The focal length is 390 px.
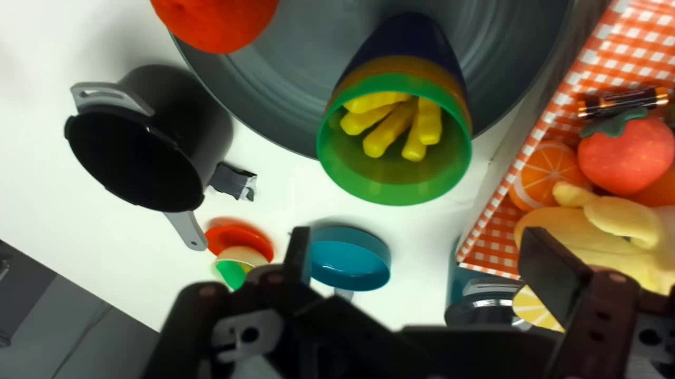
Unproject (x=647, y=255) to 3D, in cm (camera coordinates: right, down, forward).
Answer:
(18.6, 3.9, 23.4)

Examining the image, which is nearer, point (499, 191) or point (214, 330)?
point (214, 330)

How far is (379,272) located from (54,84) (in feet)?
1.328

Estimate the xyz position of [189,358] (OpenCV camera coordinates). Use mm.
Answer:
(-33, 37, 84)

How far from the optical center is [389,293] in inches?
20.71

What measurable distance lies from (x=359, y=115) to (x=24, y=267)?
2353 mm

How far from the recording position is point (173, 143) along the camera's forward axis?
29.0 centimetres

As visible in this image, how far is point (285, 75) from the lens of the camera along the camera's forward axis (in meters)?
0.308

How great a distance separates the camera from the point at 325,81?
0.308 metres

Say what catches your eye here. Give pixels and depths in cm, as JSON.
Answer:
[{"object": "gingham basket", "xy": [633, 50], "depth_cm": 23.8}, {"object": "banana plush toy", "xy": [619, 226], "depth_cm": 23.2}]

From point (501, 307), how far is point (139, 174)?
34.8 cm

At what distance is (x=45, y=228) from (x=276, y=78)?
56.9cm

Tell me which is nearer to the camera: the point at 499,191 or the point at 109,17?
the point at 499,191

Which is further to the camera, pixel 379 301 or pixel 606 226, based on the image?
pixel 379 301

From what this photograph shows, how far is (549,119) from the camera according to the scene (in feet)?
0.604

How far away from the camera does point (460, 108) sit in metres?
0.179

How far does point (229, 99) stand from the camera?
0.300 meters

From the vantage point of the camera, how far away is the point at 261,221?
0.476 meters
